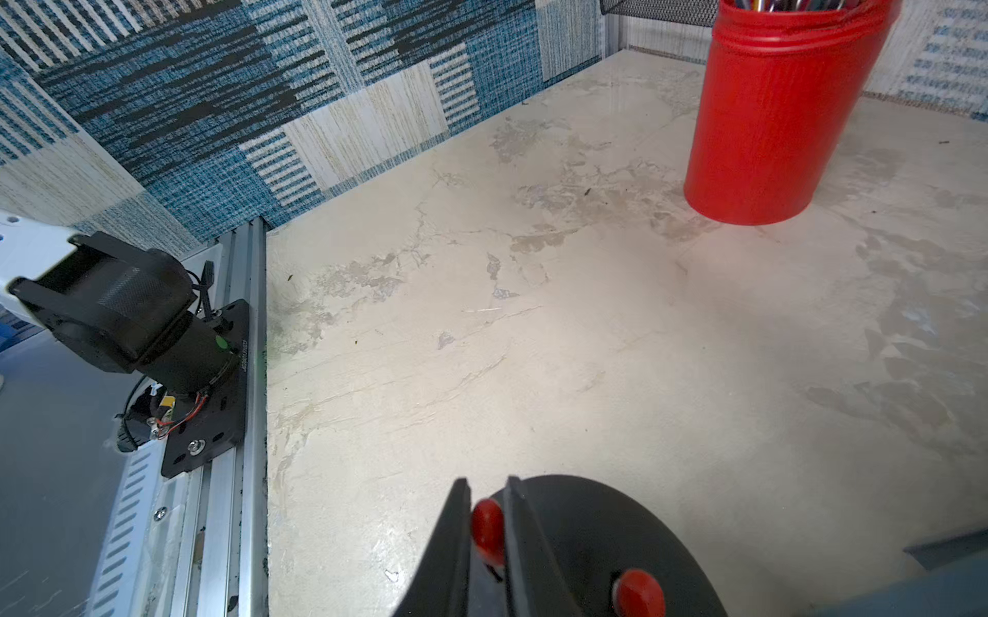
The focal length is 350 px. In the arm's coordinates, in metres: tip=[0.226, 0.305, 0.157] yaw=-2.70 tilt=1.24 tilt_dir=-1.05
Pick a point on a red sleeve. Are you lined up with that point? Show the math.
Red sleeve: at (488, 526)
Spot straight below the gripper: (490, 503)
Error right in the picture ≈ 0.002 m
Error up in the picture ≈ -0.008 m
Picture right, in the arm's axes = (cos(yaw), sin(yaw)) = (cos(-2.70), sin(-2.70)) = (-0.904, -0.427)
Picture up, in the arm's axes = (-sin(yaw), cos(yaw)) = (0.427, -0.904)
Move = error right × picture right + error up × picture up = 0.002 × (-0.904, -0.427) + (-0.008) × (0.427, -0.904) = (-0.005, 0.006) m
Target = tip + move = (0.226, 0.305) + (-0.005, 0.006) = (0.221, 0.311) m
Length of the move = √((-0.005)² + 0.006²) = 0.008 m
Lined up (within 0.02 m)? 0.008 < 0.02, so yes
